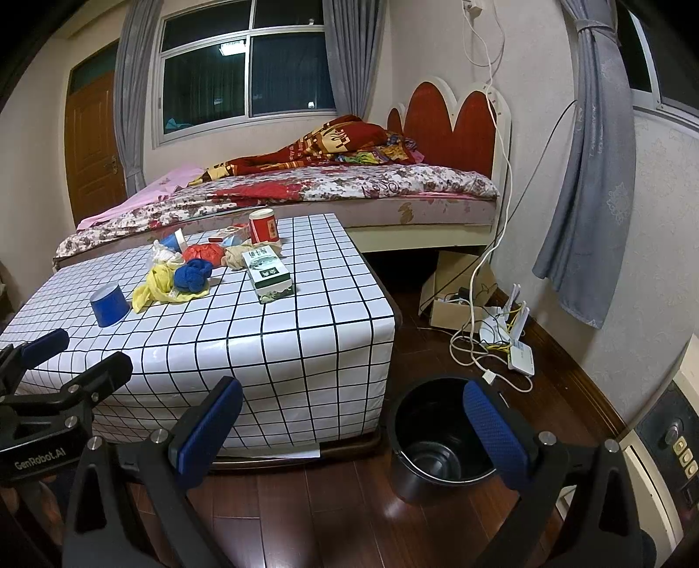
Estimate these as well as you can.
Estimate depth: the spot at (x=203, y=107).
=> Looks like 1563 mm.
Can you tell how far the black bin at (x=441, y=441) is from the camera?
=> About 585 mm.
how far between the spot at (x=558, y=410) and the black bin at (x=441, y=441)
=> Around 446 mm, point to point.
How far off is the spot at (x=558, y=410) from whoever took this picture?
=> Looks like 624 mm.
